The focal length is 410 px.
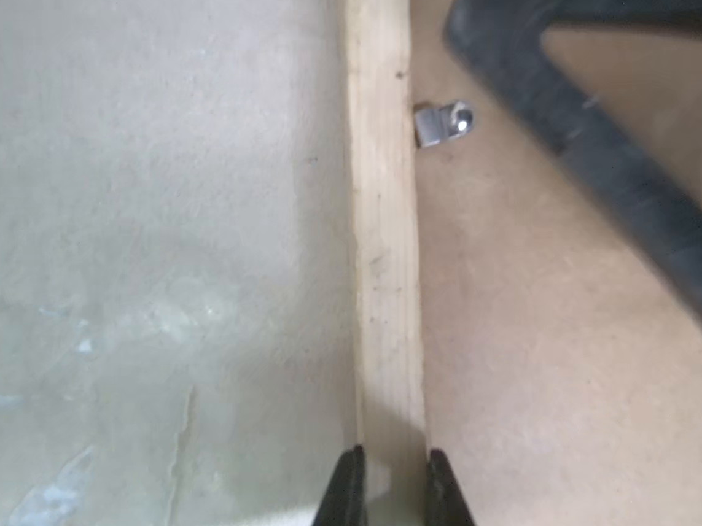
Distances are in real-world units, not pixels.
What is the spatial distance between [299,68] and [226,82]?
0.018 meters

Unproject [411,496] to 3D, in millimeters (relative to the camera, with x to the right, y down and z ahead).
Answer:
(13, 46, 91)

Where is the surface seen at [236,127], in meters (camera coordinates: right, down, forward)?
(-0.027, -0.031, 0.102)

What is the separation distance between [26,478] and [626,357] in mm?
154

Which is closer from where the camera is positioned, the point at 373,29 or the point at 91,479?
the point at 373,29

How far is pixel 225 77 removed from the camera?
0.100 metres

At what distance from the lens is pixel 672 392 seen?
0.107 m

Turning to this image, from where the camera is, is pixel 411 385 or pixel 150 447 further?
pixel 150 447

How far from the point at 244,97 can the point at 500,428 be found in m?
0.102

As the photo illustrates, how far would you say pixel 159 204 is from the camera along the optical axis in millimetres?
104

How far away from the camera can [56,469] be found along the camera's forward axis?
0.371 ft

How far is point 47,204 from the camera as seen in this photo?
10.4 centimetres

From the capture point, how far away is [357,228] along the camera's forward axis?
8.5 cm

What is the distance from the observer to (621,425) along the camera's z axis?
10.8 cm

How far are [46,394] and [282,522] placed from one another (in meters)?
0.065

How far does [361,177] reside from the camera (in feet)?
0.273

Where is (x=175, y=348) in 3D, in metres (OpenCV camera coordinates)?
(-0.042, 0.019, 0.110)

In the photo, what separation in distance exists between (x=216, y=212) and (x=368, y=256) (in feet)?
0.138

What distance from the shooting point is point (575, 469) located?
0.361ft

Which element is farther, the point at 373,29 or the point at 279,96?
the point at 279,96

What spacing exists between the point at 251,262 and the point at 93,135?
4.5 cm
